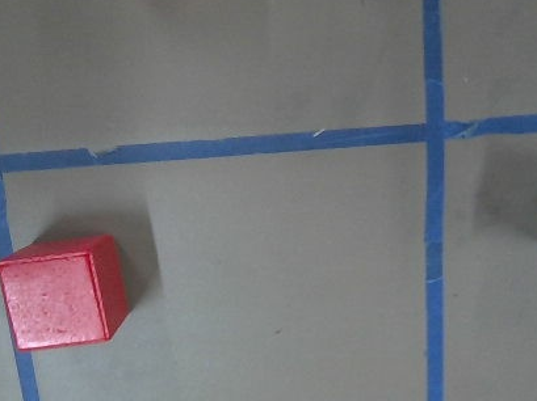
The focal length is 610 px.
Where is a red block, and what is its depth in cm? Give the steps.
Location: (61, 286)
Endpoints: (5, 300), (122, 285)
Span in the image = sqrt((122 - 5)**2 + (300 - 285)**2) = 118 px
Actual span ~ 6.2 cm
Distance from the camera = focal length * actual span / span in the image = 610 * 6.2 / 118 = 32.1 cm
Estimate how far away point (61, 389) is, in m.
0.370
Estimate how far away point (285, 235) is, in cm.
34.7
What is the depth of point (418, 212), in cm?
34.5
